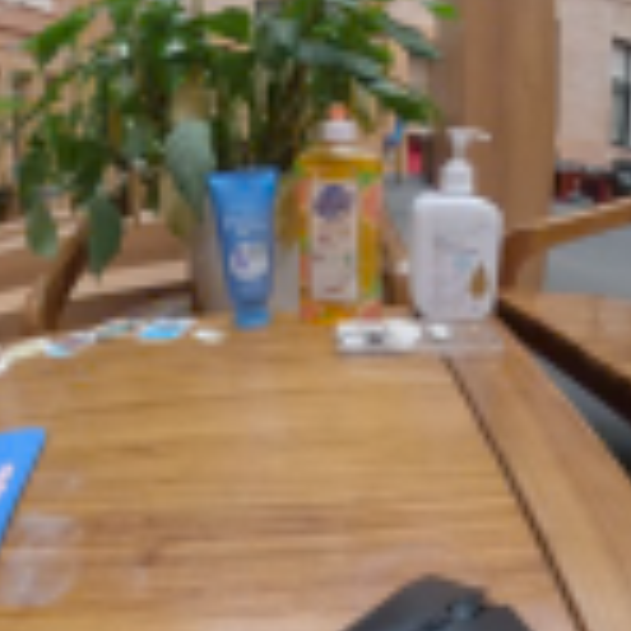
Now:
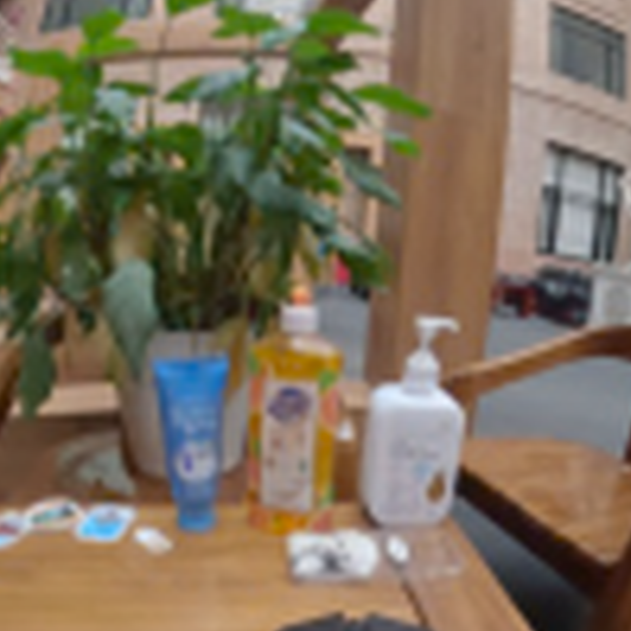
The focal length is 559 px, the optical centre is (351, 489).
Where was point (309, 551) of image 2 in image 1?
[354, 332]
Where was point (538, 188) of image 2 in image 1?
[608, 81]
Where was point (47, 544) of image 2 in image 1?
[110, 349]
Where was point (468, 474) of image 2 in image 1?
[529, 318]
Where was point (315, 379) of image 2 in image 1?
[356, 177]
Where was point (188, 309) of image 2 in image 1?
[247, 164]
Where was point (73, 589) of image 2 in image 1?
[131, 374]
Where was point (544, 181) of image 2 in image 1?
[613, 75]
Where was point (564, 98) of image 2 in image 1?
out of view
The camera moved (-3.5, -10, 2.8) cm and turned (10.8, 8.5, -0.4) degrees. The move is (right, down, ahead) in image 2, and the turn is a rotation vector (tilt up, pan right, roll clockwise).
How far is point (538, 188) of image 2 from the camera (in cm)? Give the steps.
Same point in image 1: (608, 81)
Lens distortion: too large to triangulate
Depth ~ 582.7 cm
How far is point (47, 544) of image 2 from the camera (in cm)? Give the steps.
Same point in image 1: (110, 349)
Lens distortion: too large to triangulate
Depth ~ 46.2 cm
